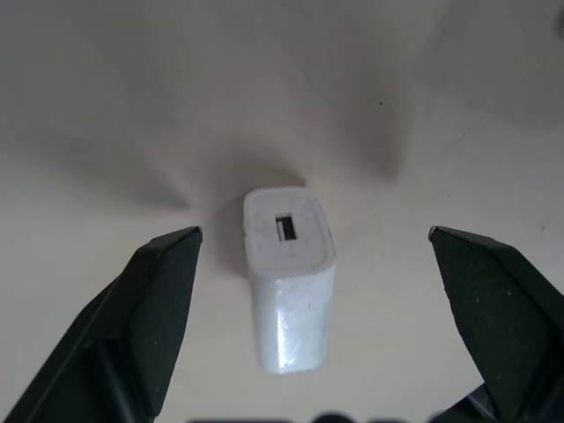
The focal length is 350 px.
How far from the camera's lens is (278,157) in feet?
0.35

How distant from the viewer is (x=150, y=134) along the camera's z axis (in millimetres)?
96

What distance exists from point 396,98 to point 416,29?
0.061ft

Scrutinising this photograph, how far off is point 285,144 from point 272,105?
0.01 metres

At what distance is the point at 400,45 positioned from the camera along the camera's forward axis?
92mm

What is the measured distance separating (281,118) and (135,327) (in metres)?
0.07

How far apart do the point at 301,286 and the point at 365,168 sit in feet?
0.15

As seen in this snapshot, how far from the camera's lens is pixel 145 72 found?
0.281 feet

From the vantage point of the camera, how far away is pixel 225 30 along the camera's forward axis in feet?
0.27

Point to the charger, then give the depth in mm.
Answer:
(289, 274), 90 mm

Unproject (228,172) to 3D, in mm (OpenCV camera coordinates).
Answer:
(-16, -12, 108)

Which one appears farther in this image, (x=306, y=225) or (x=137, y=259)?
(x=306, y=225)

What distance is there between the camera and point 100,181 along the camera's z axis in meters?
0.10

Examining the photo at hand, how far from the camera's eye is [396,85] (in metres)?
0.10

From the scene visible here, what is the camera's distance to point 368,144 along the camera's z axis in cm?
11.0

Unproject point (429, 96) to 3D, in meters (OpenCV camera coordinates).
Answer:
(0.043, -0.034, 0.101)
